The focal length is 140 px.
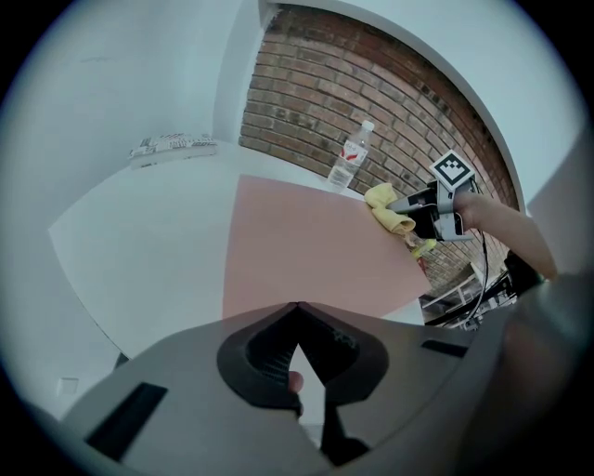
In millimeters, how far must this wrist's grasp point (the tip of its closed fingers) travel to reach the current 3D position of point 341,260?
69

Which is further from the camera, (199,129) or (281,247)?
(199,129)

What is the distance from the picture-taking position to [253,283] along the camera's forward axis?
0.12 metres

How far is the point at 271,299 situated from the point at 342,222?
14.9cm

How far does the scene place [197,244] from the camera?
173 millimetres

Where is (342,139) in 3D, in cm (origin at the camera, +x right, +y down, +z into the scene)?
(22.0, -43.8, 55.4)

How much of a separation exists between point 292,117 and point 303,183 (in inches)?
15.81

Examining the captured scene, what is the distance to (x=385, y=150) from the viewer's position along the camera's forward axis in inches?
21.03

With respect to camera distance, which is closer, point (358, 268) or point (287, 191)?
point (358, 268)

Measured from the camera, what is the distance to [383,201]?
0.28 metres

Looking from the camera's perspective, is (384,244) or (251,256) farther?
(384,244)

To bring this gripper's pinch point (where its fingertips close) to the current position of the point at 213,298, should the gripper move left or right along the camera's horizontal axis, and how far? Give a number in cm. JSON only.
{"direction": "left", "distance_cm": 10.0}

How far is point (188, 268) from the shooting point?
14.8cm

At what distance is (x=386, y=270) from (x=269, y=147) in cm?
72.5

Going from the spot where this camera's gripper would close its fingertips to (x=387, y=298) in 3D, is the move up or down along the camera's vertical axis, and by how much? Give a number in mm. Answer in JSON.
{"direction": "down", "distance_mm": 25}

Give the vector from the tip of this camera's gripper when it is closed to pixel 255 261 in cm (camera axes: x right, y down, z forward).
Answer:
(-4.6, -2.8, 2.2)

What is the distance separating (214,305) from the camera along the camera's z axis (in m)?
0.13

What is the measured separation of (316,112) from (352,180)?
14.74 inches

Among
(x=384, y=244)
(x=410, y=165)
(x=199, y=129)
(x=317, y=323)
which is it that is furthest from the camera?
(x=410, y=165)

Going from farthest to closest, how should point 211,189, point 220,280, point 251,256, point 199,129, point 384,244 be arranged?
point 199,129, point 211,189, point 384,244, point 220,280, point 251,256

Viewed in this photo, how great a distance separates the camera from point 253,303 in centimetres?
11.2

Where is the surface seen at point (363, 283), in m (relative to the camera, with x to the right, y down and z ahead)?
(0.079, 0.055, 0.148)

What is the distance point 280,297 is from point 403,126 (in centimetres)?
80.7

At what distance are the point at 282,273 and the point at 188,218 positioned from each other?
7.23 inches

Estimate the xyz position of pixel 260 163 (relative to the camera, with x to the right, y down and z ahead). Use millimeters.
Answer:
(-111, -230, 413)

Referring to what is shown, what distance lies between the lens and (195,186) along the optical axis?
0.25 meters

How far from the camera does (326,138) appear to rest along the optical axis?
0.57 m
